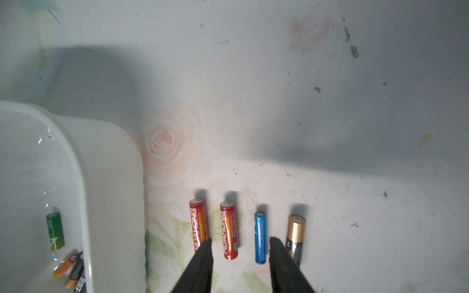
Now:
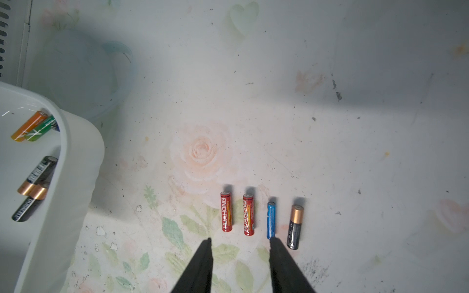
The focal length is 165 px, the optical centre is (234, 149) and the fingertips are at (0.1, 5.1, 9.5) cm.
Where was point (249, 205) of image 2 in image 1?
[228, 217]
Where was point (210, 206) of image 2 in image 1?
[179, 219]
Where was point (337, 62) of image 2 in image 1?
out of view
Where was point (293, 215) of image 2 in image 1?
[291, 231]
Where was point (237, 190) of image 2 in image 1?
[213, 196]
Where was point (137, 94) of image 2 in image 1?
[72, 69]
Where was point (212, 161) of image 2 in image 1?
[178, 158]
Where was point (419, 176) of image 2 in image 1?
out of view
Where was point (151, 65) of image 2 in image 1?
[87, 25]
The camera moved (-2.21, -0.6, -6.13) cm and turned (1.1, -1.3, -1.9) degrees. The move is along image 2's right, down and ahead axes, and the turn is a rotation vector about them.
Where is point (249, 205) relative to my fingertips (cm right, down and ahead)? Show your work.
In image 1: (228, 217)
Lens distortion: small
Without the rotation = (228, 217) rotated by (-1.1, 1.3, 1.9) degrees = (229, 221)
Disparity in x = 229 - 249 = -20 px
Pixels from centre = 229 - 234 = -5 px
Depth = (focal length * move right - pixels from centre * move ahead) / disparity = (165 * (-2.21) - (-5) * (-6.13)) / (-20) = (-364.65 - 30.65) / (-20) = -395.3 / (-20) = 19.8 cm
Right of the camera ~ 1.7 cm
Down from the camera ~ 6.2 cm
From the fingertips = (right, down, depth) - fingertips = (1.7, 6.2, 19.8) - (0.1, 5.1, 9.5) = (1.6, 1.1, 10.3) cm
Would the fingertips close on that exact spot? no
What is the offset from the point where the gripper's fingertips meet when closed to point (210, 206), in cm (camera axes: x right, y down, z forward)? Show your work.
In image 1: (179, 219)
Lens distortion: small
Without the rotation = (179, 219) rotated by (-1.1, 1.3, 1.9) degrees = (180, 220)
Disparity in x = 180 - 210 = -30 px
Pixels from centre = 180 - 234 = -54 px
Depth = (focal length * move right - pixels from centre * move ahead) / disparity = (165 * (-2.21) - (-54) * (-6.13)) / (-30) = (-364.65 - 331.02) / (-30) = -695.67 / (-30) = 23.2 cm
Right of the camera ~ -3.4 cm
Down from the camera ~ 7.4 cm
From the fingertips = (right, down, depth) - fingertips = (-3.4, 7.4, 23.2) - (0.1, 5.1, 9.5) = (-3.5, 2.3, 13.7) cm
Would the fingertips close on that exact spot? no
